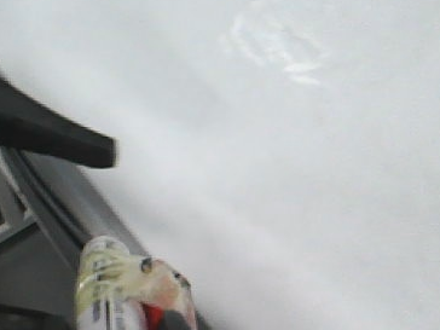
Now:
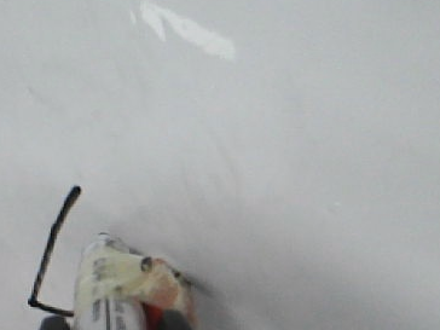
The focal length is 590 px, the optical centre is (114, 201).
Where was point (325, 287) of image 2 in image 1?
out of view
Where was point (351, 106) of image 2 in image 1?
out of view
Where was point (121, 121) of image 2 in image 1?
[379, 70]
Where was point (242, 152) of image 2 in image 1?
out of view
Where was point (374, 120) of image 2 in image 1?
out of view
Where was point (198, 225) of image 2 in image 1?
out of view
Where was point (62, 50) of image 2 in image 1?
out of view
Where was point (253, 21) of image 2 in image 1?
out of view
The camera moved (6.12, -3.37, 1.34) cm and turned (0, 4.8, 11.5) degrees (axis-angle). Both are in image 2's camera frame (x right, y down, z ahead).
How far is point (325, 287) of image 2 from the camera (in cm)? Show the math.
Same point in image 1: out of view, so can't triangulate
Depth by eye: about 16.4 cm
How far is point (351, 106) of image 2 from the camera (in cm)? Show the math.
Same point in image 1: out of view, so can't triangulate
Depth by eye: about 15.2 cm
